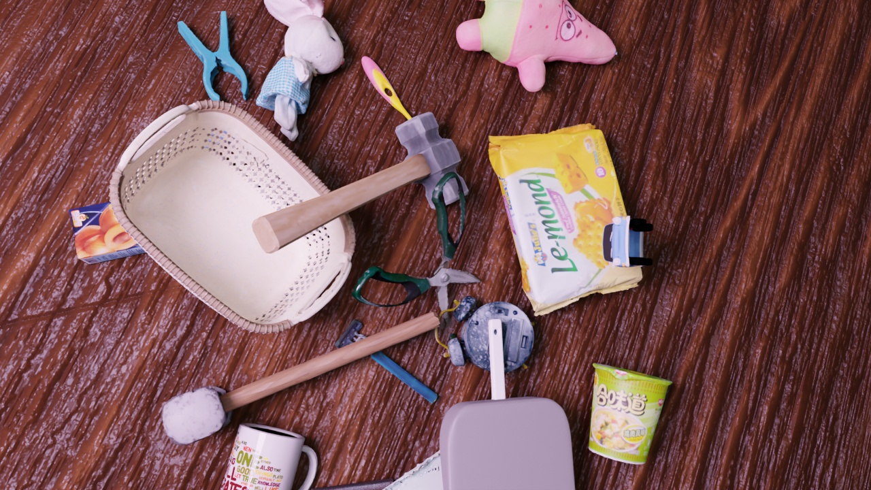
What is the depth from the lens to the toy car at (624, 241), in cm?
73.8
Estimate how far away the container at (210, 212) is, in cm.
68.9
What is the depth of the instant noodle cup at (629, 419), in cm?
79.2
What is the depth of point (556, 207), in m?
0.800
